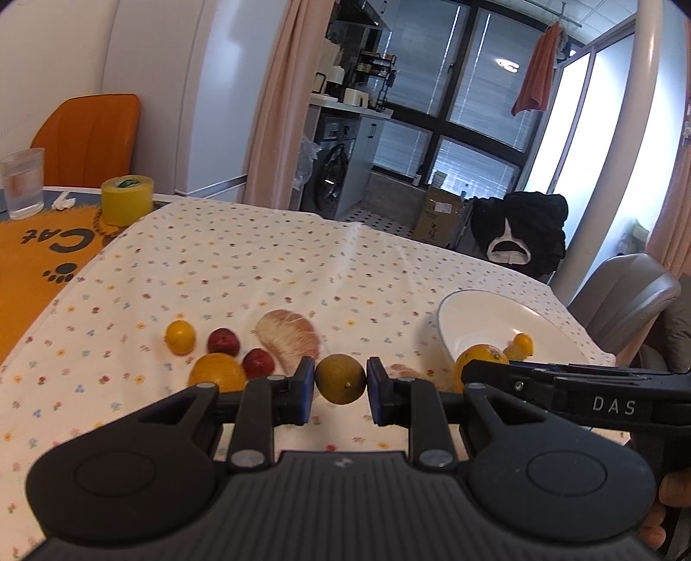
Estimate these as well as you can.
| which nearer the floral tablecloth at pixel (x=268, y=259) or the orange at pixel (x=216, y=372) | The orange. |
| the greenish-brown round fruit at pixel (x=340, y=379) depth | 13.5 centimeters. |
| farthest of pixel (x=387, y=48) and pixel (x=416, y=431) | Pixel (x=387, y=48). |
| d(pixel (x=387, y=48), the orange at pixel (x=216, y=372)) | 305.2 centimeters. |
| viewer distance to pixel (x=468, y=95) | 219.1 centimeters. |
